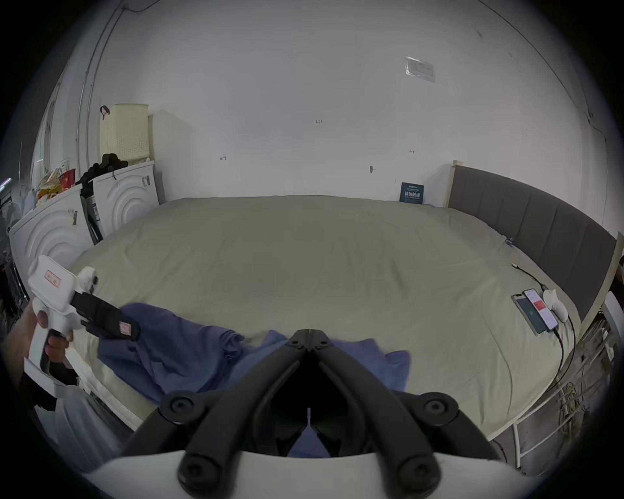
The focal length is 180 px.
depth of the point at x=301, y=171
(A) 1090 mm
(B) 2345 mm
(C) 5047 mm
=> A
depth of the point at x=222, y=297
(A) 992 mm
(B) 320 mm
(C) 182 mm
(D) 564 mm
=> B
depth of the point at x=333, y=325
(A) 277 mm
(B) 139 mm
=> A
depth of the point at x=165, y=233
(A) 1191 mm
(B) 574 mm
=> B
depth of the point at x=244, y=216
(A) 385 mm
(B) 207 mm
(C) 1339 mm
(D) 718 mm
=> D
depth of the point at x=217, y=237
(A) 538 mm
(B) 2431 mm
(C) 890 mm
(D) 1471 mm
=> A
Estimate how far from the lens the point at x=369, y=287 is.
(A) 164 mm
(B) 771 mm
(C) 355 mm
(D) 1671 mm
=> C
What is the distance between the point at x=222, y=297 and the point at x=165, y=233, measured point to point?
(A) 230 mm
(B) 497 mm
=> B
